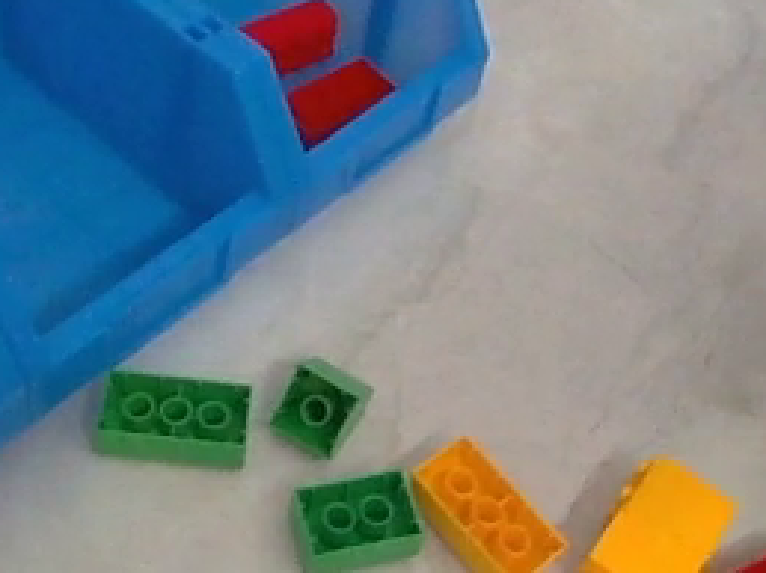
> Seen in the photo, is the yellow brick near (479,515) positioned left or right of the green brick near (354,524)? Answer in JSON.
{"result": "right"}
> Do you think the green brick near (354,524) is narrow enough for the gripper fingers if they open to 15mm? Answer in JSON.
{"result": false}
